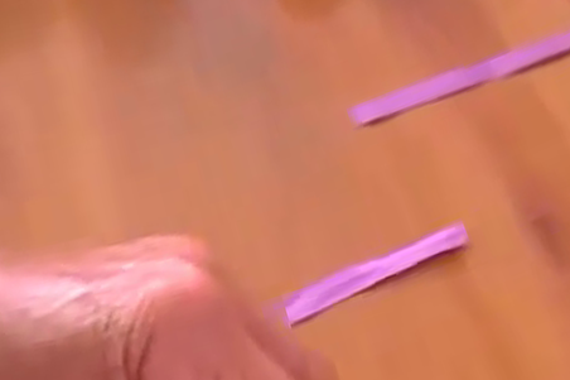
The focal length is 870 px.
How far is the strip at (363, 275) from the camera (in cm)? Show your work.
Edge pixels: (283, 315), (465, 229)
Real span ≈ 7.4 cm
Span in the image = √((465 − 283)² + (315 − 229)²) = 201 px
Distance from the camera = focal length × real span / span in the image = 870 × 7.4 / 201 = 32.0 cm
